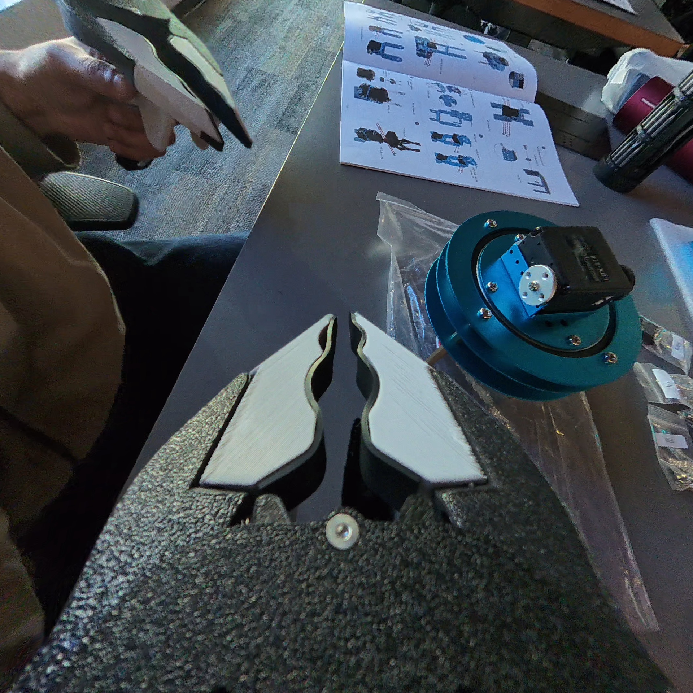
Q: What's the depth of the black cylinder at column 645, row 146 in this frame? (Unit: centimetres)
A: 33.5 centimeters.
Q: What's the depth of the open instruction booklet at column 431, row 112 in this frame? (Unit: centimetres)
A: 36.7 centimeters.
Q: What's the depth of the spot at column 117, row 196 in this frame? (Unit: centimetres)
A: 37.5 centimeters.
Q: What's the depth of the spot at column 44, row 23 in this frame? (Unit: centimetres)
A: 110.5 centimeters.
Q: What's the depth of the spot at column 151, row 147 in this frame? (Unit: centimetres)
A: 27.2 centimeters.
Q: What's the depth of the spot at column 405, row 312 in this frame? (Unit: centimetres)
A: 23.4 centimeters.
Q: How far apart are the open instruction booklet at column 431, row 112 and the black cylinder at column 645, row 146 in real space, point to point? (Unit: centimetres)
A: 24.7 centimeters.
Q: The spot at column 500, row 28 and the spot at column 127, row 313: which is further from the camera?
A: The spot at column 500, row 28.
